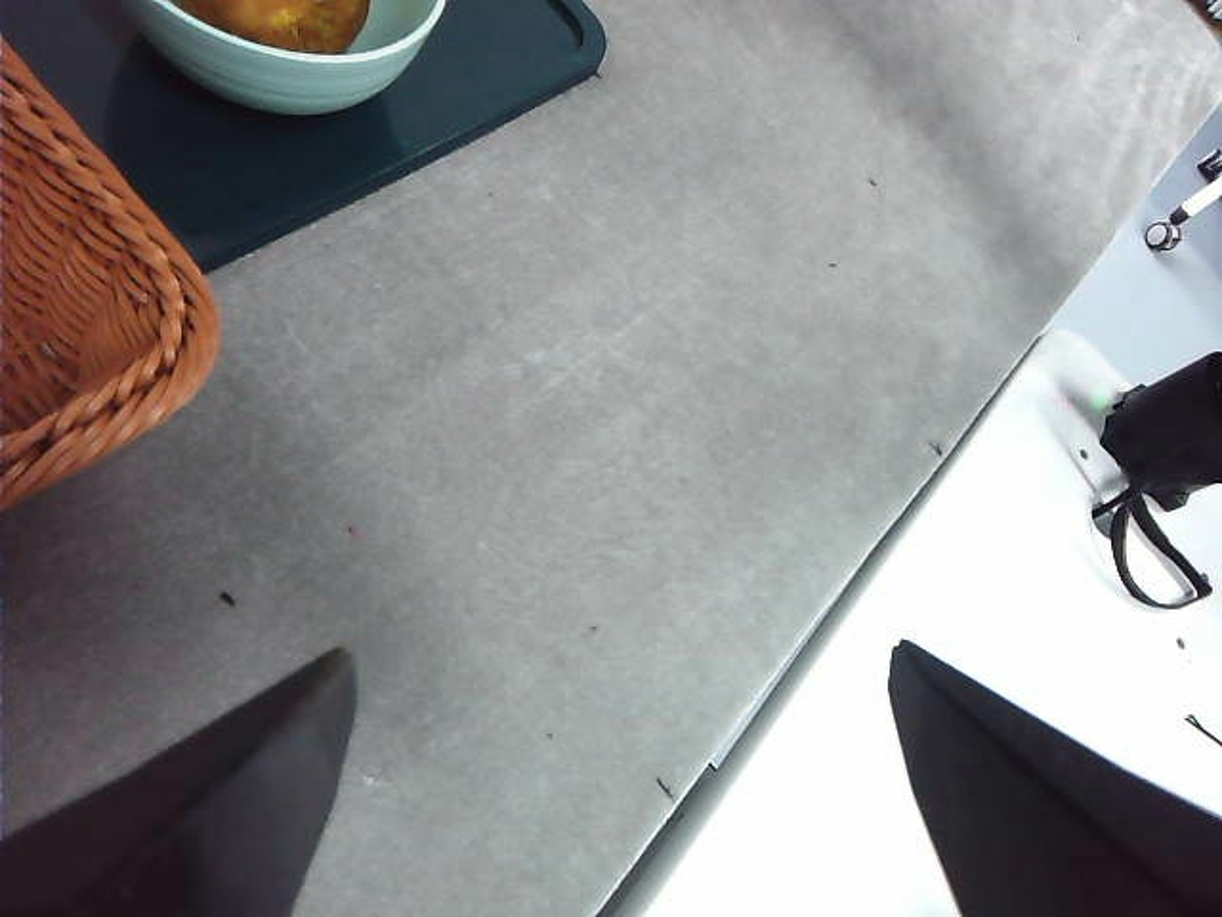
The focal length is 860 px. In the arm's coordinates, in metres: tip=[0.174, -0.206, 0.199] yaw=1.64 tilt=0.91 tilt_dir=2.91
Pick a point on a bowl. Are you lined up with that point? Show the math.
Bowl: at (285, 83)
Spot straight below the gripper: (424, 813)
Offset right in the image: about -0.081 m
Offset up in the image: about 0.228 m
Image right, in the arm's axes = (cos(yaw), sin(yaw)) = (cos(1.64), sin(1.64)) = (-0.069, 0.998)
Image up, in the arm's axes = (-sin(yaw), cos(yaw)) = (-0.998, -0.069)
Move = offset right * image right + offset up * image up = -0.081 * (-0.069, 0.998) + 0.228 * (-0.998, -0.069) = (-0.222, -0.097) m
Target = tip + move = (0.174, -0.206) + (-0.222, -0.097) = (-0.048, -0.303) m
Length of the move = sqrt((-0.222)^2 + (-0.097)^2) = 0.242 m
Lined up (within 0.02 m)? 0.242 >= 0.02, so no
